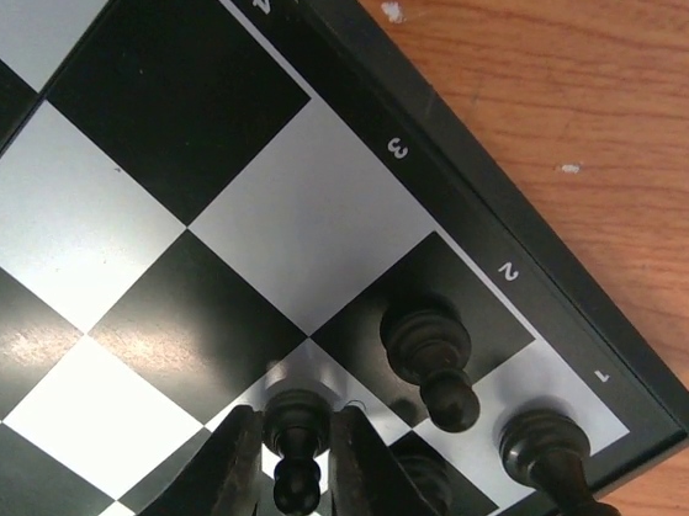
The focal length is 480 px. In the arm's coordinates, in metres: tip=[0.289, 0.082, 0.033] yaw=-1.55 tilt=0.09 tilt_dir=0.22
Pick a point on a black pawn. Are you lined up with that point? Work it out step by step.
Black pawn: pixel (424, 338)
Spot straight below the gripper: (300, 433)
Offset right in the image ≈ 0.021 m
Offset up in the image ≈ 0.022 m
Image right, in the arm's axes = (cos(yaw), sin(yaw)) = (cos(-1.55), sin(-1.55)) = (0.021, -1.000)
Image up, in the arm's axes = (-sin(yaw), cos(yaw)) = (1.000, 0.021)
Move = offset right · image right + offset up · image up = 0.021 · (0.021, -1.000) + 0.022 · (1.000, 0.021) = (0.022, -0.021) m
Goal = tip + move = (0.289, 0.082) + (0.022, -0.021) = (0.311, 0.061) m
Distance to move = √(0.022² + (-0.021)²) = 0.030 m
Lined up (within 0.02 m)? 0.030 ≥ 0.02, so no
